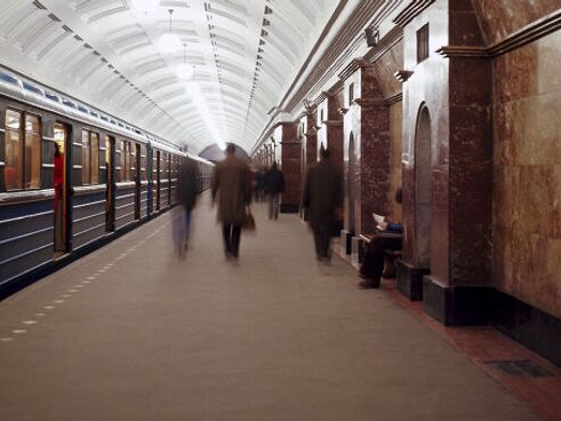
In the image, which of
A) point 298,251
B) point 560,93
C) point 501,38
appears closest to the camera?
point 560,93

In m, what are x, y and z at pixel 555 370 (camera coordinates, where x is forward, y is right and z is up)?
(4.55, 1.76, -1.02)

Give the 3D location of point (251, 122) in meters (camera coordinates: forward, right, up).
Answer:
(39.30, -1.56, 4.77)

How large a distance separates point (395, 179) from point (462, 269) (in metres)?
4.43

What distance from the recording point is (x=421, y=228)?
7095mm

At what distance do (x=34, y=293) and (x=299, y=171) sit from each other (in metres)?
16.4

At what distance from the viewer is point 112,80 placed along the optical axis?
1889 centimetres

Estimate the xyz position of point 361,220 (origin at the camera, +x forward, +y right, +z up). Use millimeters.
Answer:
(10772, 1218, -146)

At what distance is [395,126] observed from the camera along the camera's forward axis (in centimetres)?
1021

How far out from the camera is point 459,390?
4.03m

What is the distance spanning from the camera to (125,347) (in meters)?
5.14

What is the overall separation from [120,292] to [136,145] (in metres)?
9.32

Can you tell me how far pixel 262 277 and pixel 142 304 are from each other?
2204mm

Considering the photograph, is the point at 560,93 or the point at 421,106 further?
the point at 421,106

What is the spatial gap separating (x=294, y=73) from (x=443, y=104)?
12.5 m

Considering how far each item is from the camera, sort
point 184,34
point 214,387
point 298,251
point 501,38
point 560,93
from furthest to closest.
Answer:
point 184,34, point 298,251, point 501,38, point 560,93, point 214,387

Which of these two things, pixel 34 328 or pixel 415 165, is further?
pixel 415 165

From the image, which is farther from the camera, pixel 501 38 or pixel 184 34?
pixel 184 34

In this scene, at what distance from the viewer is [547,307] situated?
5.01m

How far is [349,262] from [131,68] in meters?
11.2

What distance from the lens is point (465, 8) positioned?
6.06 metres

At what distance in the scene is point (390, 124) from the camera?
1052cm

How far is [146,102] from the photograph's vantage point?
82.5 ft
